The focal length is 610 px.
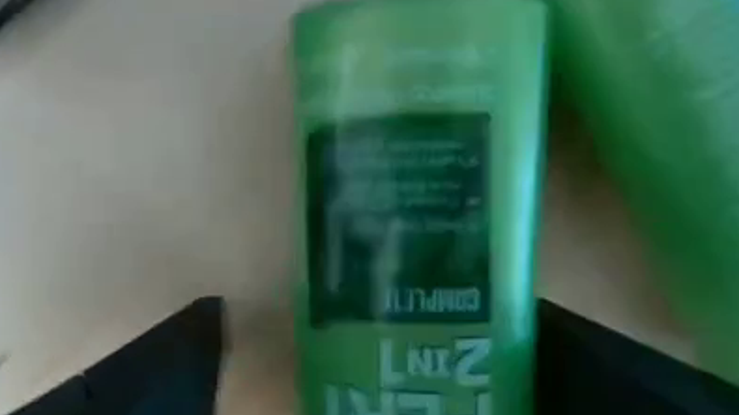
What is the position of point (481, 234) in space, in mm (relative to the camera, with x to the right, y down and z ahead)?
(15, 4, 81)

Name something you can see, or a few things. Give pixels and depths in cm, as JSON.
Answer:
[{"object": "PERT tube", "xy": [521, 359], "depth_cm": 8.5}]

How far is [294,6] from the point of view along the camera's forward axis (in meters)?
0.10

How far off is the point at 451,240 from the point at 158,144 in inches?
2.04

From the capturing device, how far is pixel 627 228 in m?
0.12

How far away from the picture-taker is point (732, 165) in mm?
88

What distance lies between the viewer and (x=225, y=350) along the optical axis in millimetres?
107

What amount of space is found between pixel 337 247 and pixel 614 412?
4.1 centimetres

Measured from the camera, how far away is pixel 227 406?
10.8cm

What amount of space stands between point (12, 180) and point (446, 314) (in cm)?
7.3

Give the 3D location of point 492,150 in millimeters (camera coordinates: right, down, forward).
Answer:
(16, -7, 81)

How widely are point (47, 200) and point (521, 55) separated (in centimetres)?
7.7

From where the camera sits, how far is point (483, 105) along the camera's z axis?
80 millimetres

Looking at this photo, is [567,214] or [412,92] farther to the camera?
[567,214]

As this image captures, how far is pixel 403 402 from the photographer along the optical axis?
80 millimetres

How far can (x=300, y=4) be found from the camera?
103 mm

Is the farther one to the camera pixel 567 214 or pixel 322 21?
pixel 567 214
